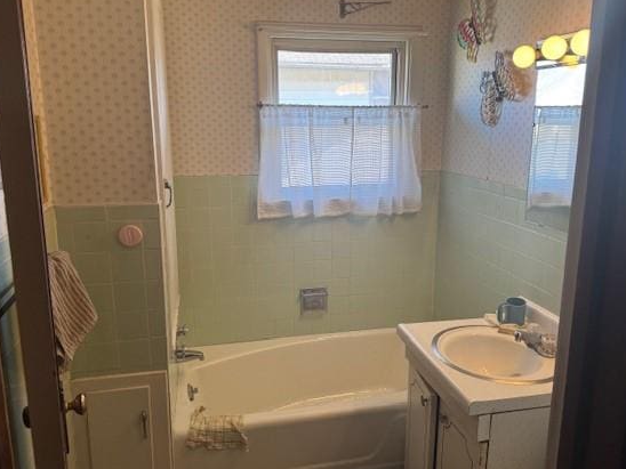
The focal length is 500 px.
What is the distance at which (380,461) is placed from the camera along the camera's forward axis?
7.63ft

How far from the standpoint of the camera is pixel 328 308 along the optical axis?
9.99 ft

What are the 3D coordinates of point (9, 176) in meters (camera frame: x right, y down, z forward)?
(-0.40, -0.08, 0.65)

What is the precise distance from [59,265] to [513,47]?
2039mm

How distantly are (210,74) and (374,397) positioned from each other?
5.98 ft

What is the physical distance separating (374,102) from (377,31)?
1.26 feet

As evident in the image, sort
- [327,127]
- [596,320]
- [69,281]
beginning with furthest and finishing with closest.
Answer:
[327,127] > [69,281] > [596,320]

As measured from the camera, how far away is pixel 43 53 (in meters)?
1.60

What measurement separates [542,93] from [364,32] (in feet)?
3.54

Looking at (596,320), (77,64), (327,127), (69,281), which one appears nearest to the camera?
(596,320)

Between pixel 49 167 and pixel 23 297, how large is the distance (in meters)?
1.12

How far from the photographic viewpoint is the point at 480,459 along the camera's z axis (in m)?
1.54

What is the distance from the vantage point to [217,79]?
2609mm

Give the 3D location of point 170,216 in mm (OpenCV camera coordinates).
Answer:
(-681, -88, 2381)

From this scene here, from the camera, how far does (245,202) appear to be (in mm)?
2786

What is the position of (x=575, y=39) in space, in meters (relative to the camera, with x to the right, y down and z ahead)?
(0.93, -0.70, 1.76)

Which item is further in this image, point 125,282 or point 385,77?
point 385,77

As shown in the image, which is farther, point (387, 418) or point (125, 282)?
point (387, 418)

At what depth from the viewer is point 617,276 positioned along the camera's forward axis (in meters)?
0.49

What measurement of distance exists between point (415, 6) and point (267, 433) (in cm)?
234

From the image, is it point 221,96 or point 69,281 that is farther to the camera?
point 221,96

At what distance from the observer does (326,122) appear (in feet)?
8.92

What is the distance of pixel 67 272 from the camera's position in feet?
4.18
